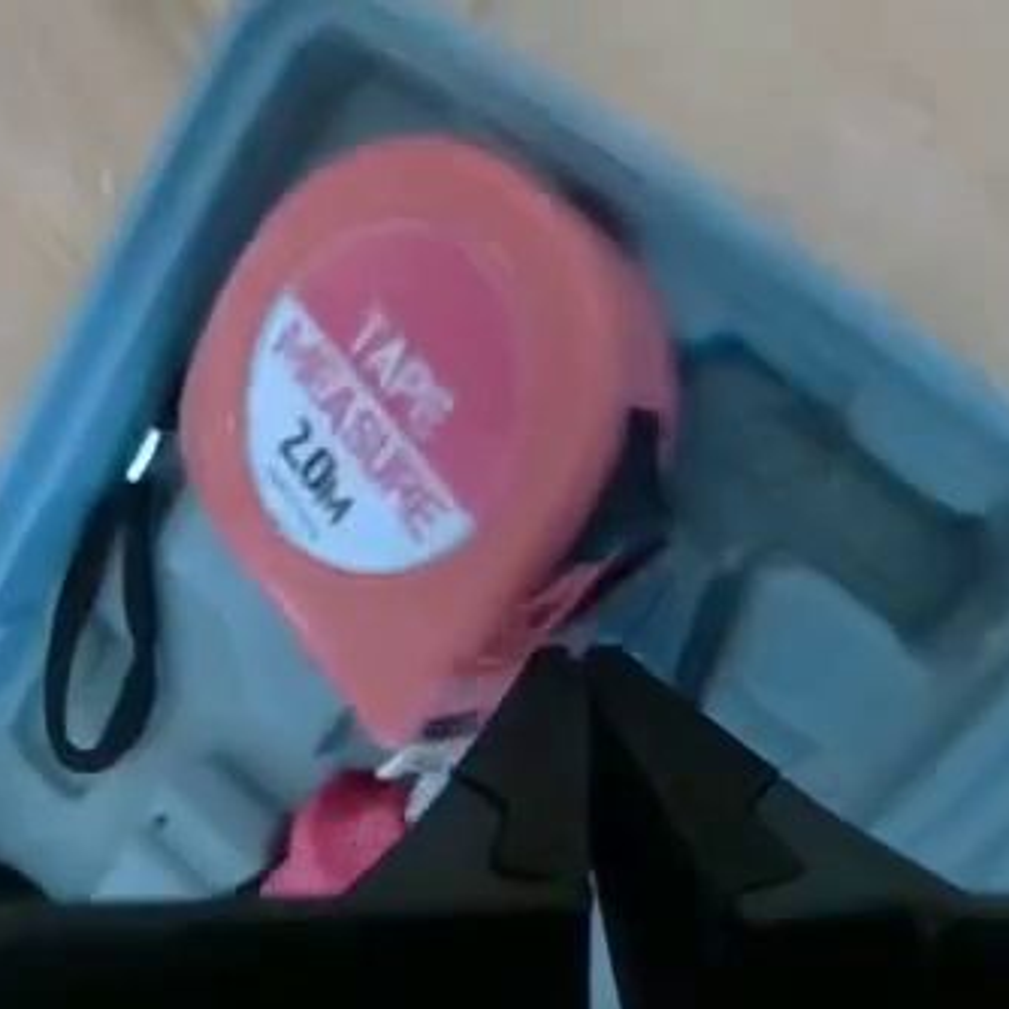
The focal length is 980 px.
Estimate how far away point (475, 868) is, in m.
0.062
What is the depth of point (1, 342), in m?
0.165
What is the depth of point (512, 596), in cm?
10.5
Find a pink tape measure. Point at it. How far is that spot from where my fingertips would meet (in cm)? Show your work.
Where the fingertips would meet: pixel (591, 710), depth ≈ 10.9 cm
Pink tape measure: pixel (430, 397), depth ≈ 10.6 cm
Forward = object depth − fingertip depth = 10.6 − 10.9 = -0.3 cm
Right of the fingertips ≈ -1.8 cm
Down from the fingertips ≈ -3.4 cm
Straight-line distance = √(forward² + right² + down²) = √((-0.3)² + (-1.8)² + (-3.4)²) = 3.9 cm
